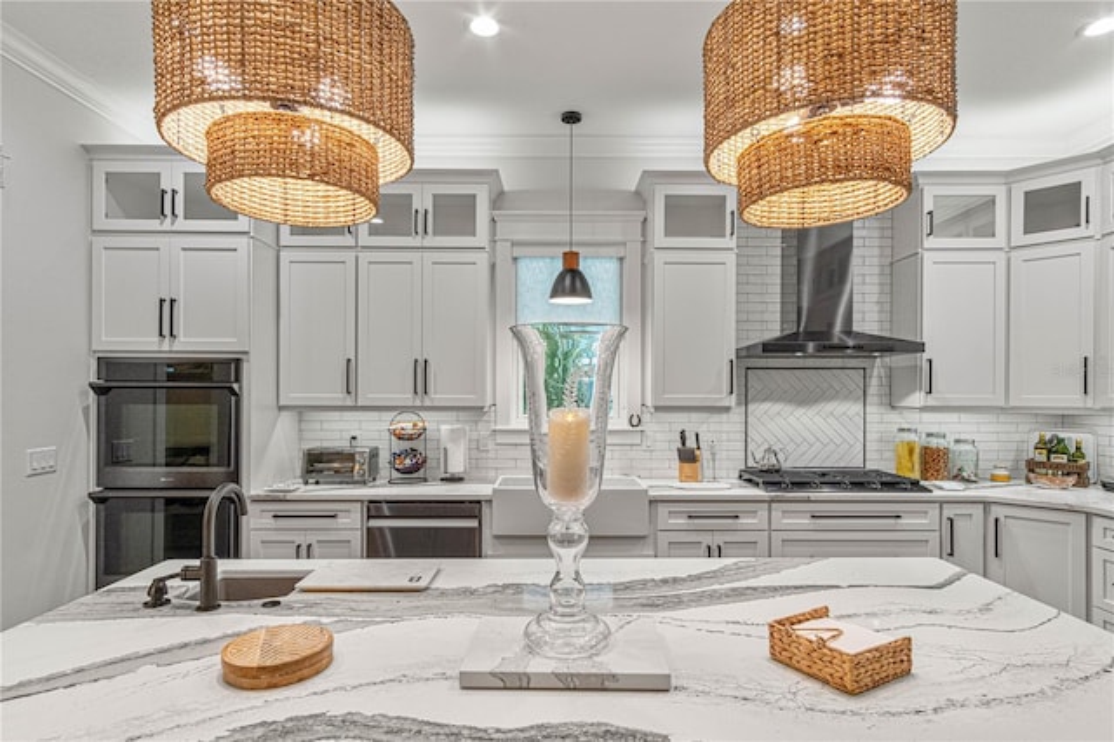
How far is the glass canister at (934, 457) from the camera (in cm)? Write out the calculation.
Opposite edges: (934, 432), (934, 481)
Physical size ~ 29.1 cm
Size in the image = 481 - 432 = 49 px
Focal length ~ 610 px
Distance = focal length * physical size / size in the image = 610 * 29.1 / 49 = 362.3 cm
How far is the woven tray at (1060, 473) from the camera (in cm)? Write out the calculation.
Opposite edges: (1025, 472), (1088, 475)
Physical size ~ 35.8 cm
Size in the image = sqrt((1088 - 1025)**2 + (475 - 472)**2) = 63 px
Distance = focal length * physical size / size in the image = 610 * 35.8 / 63 = 346.6 cm
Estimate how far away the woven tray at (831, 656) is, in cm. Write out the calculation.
Opposite edges: (768, 623), (909, 675)
Physical size ~ 27.8 cm
Size in the image = sqrt((909 - 768)**2 + (675 - 623)**2) = 150 px
Distance = focal length * physical size / size in the image = 610 * 27.8 / 150 = 113.1 cm
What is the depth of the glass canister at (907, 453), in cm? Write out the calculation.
Opposite edges: (906, 427), (907, 477)
Physical size ~ 30.4 cm
Size in the image = sqrt((907 - 906)**2 + (477 - 427)**2) = 50 px
Distance = focal length * physical size / size in the image = 610 * 30.4 / 50 = 370.9 cm
